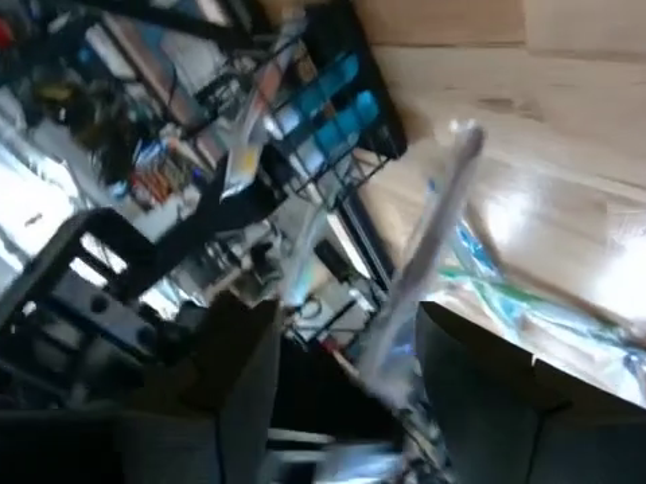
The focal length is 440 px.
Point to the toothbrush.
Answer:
[425, 256]

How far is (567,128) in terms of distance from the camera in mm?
260

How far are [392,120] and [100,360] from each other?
1.057 feet

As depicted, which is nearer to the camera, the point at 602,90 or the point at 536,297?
the point at 602,90

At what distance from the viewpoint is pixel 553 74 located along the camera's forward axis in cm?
24.2

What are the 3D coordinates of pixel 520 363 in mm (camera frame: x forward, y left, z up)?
(70, -32, -20)

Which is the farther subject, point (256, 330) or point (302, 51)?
point (302, 51)

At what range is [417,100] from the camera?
0.358m

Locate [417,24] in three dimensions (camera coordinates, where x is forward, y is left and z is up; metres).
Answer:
(0.297, -0.065, 0.148)

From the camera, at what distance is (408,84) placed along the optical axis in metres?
0.353

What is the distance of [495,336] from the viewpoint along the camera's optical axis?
0.266ft

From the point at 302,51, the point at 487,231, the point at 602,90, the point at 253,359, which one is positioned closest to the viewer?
the point at 253,359

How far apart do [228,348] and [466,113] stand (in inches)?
11.70

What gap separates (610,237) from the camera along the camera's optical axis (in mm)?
293

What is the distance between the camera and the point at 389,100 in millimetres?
385

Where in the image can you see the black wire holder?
[372, 128]

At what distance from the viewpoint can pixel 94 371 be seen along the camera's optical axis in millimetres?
142

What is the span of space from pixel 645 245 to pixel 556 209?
2.40 inches
